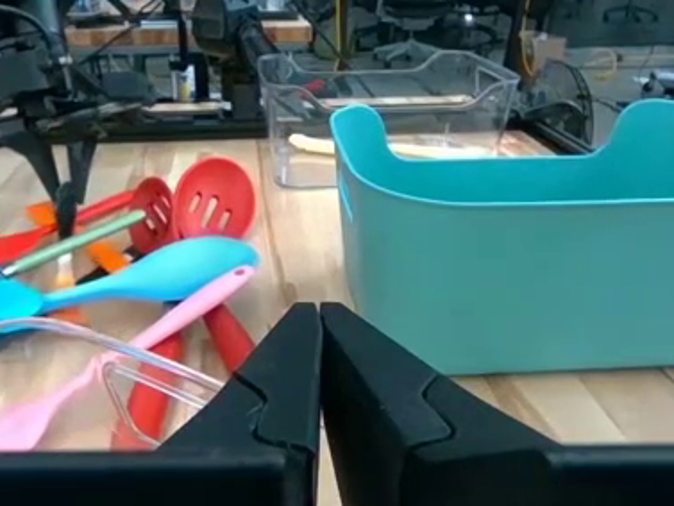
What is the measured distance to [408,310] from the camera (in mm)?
325

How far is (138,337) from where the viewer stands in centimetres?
34.3

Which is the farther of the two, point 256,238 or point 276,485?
point 256,238

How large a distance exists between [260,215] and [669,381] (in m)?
0.336

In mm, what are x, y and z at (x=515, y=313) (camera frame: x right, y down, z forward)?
(94, 32, 322)

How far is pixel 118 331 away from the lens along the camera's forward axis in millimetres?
372

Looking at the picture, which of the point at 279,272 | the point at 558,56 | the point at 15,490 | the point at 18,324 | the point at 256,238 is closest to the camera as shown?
the point at 15,490

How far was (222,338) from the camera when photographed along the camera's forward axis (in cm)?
34.6

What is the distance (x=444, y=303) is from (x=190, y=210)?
0.235 meters

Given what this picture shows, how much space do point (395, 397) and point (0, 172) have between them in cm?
66.3

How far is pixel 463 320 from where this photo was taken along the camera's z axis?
32.2 centimetres

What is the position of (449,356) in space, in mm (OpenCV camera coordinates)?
(62, 58, 340)

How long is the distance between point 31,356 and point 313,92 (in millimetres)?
396

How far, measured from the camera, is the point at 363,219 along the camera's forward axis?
0.309 meters

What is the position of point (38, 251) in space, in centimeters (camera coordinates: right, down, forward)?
(-21.5, -0.1, 39.9)

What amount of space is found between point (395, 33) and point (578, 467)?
3917 millimetres

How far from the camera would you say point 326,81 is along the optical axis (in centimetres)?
62.4

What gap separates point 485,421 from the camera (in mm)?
67

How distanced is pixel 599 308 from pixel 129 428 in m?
0.255

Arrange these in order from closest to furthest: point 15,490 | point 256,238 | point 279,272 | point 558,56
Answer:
point 15,490
point 279,272
point 256,238
point 558,56

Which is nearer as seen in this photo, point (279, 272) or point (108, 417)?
point (108, 417)

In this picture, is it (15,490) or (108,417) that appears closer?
(15,490)

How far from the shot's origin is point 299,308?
0.346 feet
